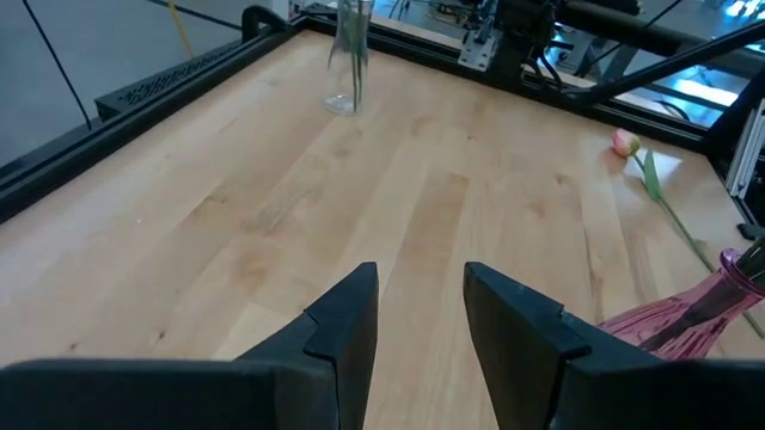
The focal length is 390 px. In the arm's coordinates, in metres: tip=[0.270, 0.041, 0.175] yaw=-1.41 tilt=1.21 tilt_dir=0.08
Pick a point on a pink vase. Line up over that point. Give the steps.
Pink vase: at (673, 327)
Going straight down, the gripper lands: below the picture
Error right in the picture ≈ 0.197 m
Error up in the picture ≈ 0.070 m
Picture right, in the arm's axes = (cos(yaw), sin(yaw)) = (cos(-1.41), sin(-1.41)) = (0.160, -0.987)
Picture up, in the arm's axes = (-sin(yaw), cos(yaw)) = (0.987, 0.160)
Move = error right * picture right + error up * picture up = 0.197 * (0.160, -0.987) + 0.070 * (0.987, 0.160) = (0.101, -0.183) m
New position = tip + move = (0.270, 0.041) + (0.101, -0.183) = (0.371, -0.142) m
Length of the move = sqrt(0.101^2 + (-0.183)^2) = 0.209 m
Lined up to begin with (within 0.02 m)? 0.209 >= 0.02, so no
